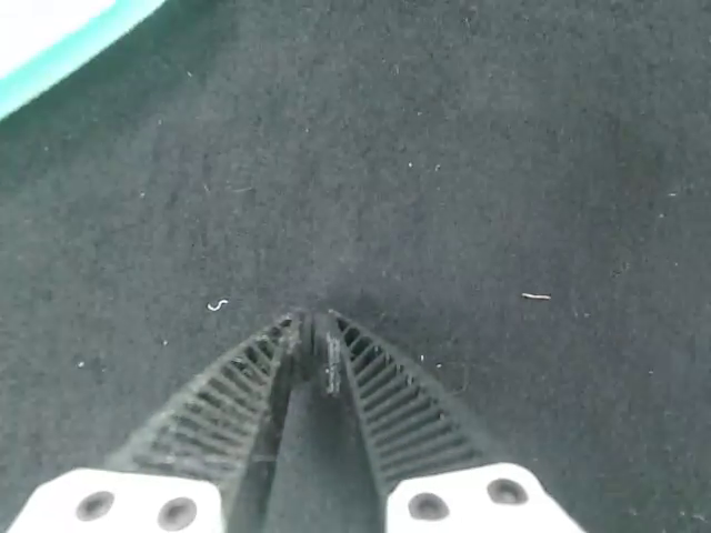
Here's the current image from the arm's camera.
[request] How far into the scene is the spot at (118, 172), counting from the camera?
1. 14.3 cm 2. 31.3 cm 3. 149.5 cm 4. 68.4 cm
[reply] 1
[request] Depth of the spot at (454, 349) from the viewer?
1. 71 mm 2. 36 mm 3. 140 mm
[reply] 3
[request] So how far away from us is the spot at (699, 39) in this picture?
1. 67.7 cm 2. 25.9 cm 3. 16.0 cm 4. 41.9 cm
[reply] 3
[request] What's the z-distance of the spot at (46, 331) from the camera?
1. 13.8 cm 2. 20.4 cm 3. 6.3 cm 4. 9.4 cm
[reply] 1
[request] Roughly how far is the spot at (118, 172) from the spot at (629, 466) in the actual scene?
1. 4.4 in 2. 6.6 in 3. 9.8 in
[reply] 2
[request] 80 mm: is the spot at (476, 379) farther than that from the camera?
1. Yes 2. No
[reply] 1
